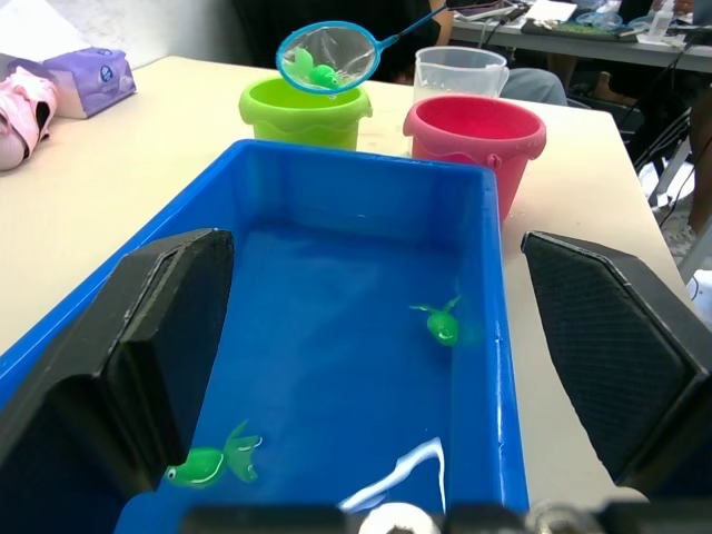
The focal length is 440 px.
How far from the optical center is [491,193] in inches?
10.54

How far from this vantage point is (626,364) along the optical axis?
65mm

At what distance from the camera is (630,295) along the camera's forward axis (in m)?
0.065

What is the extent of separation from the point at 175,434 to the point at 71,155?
0.516 metres

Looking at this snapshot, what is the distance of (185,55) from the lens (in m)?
0.850

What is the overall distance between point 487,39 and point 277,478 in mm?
1193

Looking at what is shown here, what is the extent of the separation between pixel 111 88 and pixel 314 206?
44.2cm

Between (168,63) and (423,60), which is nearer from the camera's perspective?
(423,60)

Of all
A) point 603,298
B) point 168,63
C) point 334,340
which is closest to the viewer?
point 603,298

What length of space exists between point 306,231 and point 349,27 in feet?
0.577

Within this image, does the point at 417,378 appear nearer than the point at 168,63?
Yes

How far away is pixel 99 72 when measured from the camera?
1.869 ft

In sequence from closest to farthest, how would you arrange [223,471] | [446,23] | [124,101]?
[223,471], [124,101], [446,23]

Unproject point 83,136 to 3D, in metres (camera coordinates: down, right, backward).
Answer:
(-0.154, -0.320, -0.517)

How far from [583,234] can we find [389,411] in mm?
264

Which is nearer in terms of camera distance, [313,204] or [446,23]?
[313,204]

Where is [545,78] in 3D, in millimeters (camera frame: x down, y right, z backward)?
(-429, 444, -989)

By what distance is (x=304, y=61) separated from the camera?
36.4 centimetres

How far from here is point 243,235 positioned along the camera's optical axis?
1.083 ft

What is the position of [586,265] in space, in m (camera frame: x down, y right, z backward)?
(0.000, 0.040, -0.074)

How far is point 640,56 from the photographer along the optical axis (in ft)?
3.312

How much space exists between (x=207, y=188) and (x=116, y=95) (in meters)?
0.452

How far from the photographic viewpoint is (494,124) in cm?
38.5
